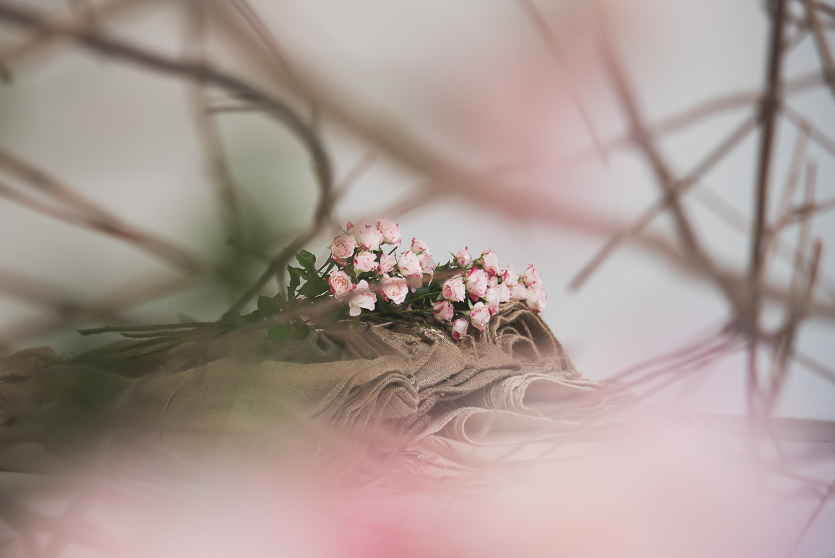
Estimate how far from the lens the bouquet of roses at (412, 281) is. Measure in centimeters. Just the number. 111.0
